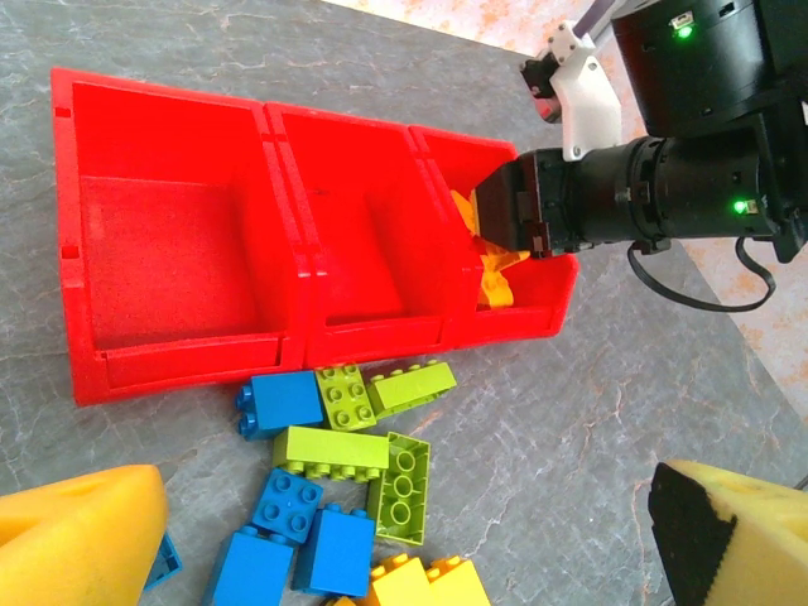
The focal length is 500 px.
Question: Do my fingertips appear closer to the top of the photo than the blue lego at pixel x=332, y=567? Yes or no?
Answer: yes

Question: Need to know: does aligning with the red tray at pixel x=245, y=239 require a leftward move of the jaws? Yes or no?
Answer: yes

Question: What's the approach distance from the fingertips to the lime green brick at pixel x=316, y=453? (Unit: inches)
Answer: 5.7 inches

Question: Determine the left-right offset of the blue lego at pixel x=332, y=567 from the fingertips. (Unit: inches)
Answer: 1.4 inches to the left

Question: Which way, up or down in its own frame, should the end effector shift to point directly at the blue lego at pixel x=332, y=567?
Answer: down

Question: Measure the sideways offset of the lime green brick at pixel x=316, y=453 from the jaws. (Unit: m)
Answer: 0.050 metres to the left

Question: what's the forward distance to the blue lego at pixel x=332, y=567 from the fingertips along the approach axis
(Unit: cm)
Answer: 10.2 centimetres

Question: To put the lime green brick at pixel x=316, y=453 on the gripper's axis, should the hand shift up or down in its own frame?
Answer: down

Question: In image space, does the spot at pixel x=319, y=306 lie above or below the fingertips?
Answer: above

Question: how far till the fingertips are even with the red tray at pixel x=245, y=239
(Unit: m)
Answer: 0.266 metres

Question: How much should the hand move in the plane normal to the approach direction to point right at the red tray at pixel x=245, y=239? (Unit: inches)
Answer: 4.5 inches to the left; 1.6 inches down

